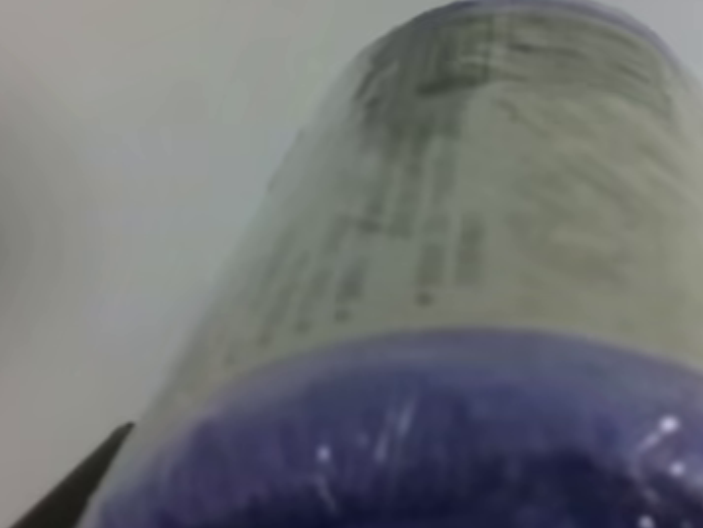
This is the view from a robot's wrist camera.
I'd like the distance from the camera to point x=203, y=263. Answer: ~31.1 cm
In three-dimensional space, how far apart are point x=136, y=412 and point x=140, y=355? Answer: ~1.4 cm
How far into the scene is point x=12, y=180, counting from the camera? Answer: ~30.2 cm
